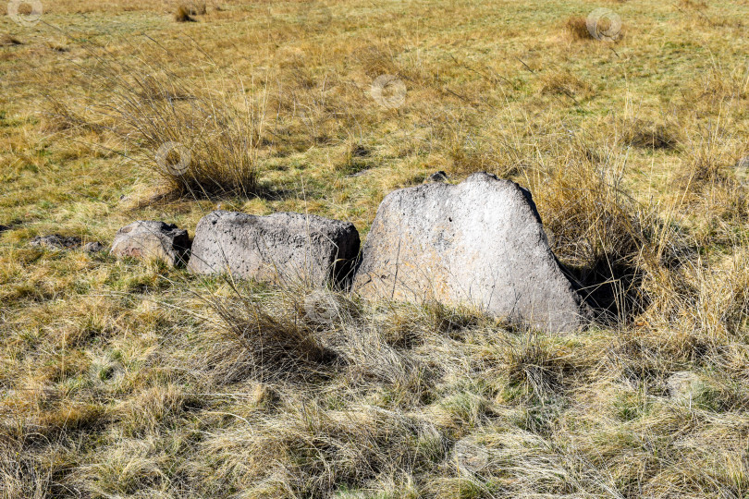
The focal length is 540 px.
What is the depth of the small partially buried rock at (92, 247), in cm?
368.6
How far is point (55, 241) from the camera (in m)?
3.79
